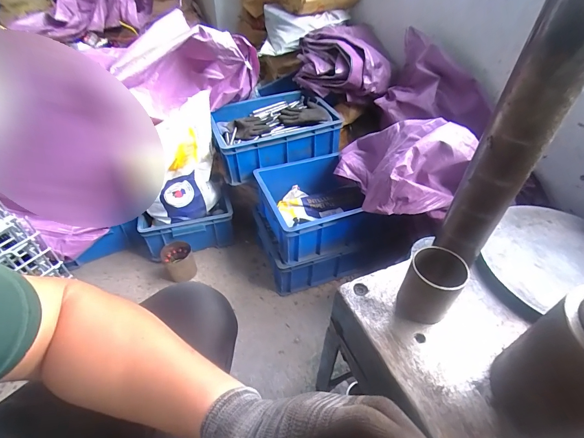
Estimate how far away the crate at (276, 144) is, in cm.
110.4
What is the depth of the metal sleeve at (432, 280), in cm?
43.8
